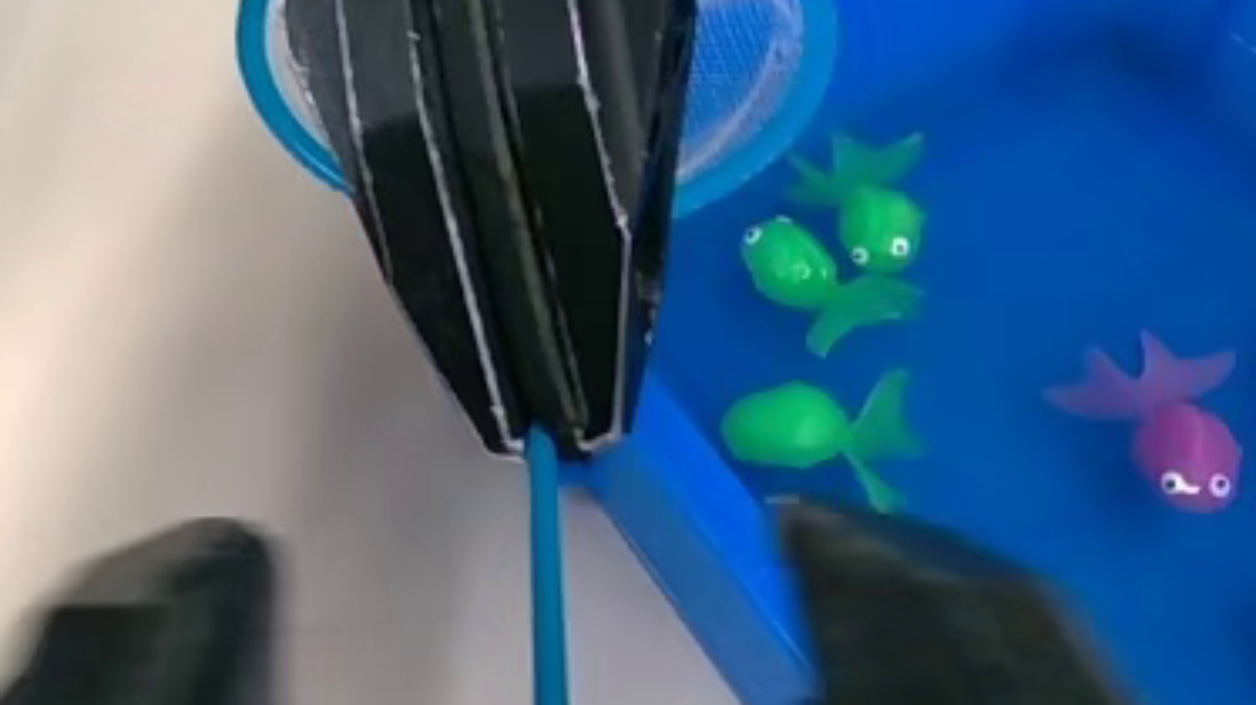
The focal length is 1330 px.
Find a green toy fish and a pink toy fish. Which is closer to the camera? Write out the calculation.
Green toy fish: at (790, 266), depth ~ 27.6 cm
Pink toy fish: at (1183, 451), depth ~ 24.5 cm
Compare the depths: 24.5 < 27.6
Answer: pink toy fish
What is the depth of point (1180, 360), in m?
0.261
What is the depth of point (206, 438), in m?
0.323
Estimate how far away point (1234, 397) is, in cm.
25.5
